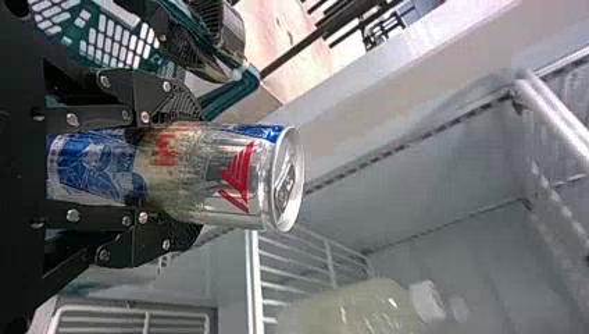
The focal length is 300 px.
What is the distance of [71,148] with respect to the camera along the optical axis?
15.0 centimetres

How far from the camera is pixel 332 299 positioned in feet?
0.92

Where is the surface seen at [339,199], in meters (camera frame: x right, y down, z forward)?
(0.051, 0.043, 0.381)

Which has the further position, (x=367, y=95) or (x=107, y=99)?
(x=367, y=95)

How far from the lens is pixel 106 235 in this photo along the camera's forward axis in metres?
0.12

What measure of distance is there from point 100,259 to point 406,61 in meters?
0.23

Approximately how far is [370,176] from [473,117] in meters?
0.12

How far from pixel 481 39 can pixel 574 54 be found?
8.5 centimetres

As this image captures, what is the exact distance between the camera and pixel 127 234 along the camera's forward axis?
0.12 m

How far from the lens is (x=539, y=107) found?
20.7cm

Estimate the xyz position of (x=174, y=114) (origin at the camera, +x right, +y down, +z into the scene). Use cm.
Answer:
(-6.3, -2.6, 15.2)

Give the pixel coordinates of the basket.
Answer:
[103,42]

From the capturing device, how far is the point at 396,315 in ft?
0.81

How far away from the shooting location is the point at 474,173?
376 mm

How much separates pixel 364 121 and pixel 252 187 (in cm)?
18.0

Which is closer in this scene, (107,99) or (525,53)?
(107,99)

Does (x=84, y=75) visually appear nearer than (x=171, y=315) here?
Yes

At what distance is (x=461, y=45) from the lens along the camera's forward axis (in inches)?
8.95
